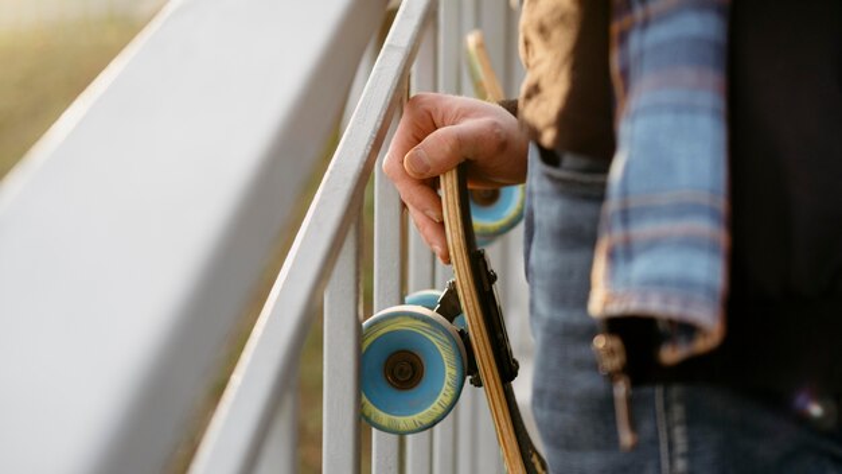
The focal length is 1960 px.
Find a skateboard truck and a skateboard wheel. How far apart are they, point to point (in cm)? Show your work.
Skateboard truck: pixel (491, 321), depth ≈ 109.7 cm
Skateboard wheel: pixel (410, 369), depth ≈ 110.1 cm
Offset across the image ≈ 5.3 cm
Depth offset = 110.1 − 109.7 = 0.4 cm
Total distance = √(offset across the image² + depth offset²) = √(5.3² + 0.4²) = 5.3 cm
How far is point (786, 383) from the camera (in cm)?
91.2
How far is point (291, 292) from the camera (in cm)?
91.4
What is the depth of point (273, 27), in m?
0.818
